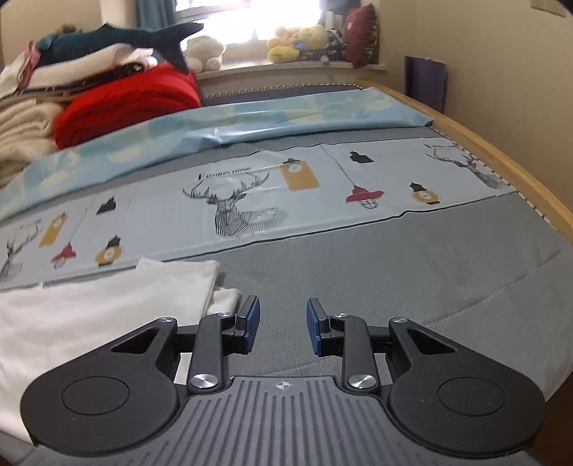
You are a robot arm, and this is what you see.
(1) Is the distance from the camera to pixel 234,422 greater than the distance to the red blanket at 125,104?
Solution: No.
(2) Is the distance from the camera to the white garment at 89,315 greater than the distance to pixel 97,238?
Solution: No.
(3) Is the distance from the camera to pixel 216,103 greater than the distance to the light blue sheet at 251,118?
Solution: Yes.
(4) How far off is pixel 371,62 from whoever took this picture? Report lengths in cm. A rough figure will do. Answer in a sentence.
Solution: Relative to the camera, pixel 371,62 sits at a depth of 120 centimetres.
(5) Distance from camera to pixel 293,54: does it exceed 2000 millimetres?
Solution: No.
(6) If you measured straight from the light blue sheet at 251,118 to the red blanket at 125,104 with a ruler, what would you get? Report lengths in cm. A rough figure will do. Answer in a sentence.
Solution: The actual distance between the light blue sheet at 251,118 and the red blanket at 125,104 is close to 44 centimetres.
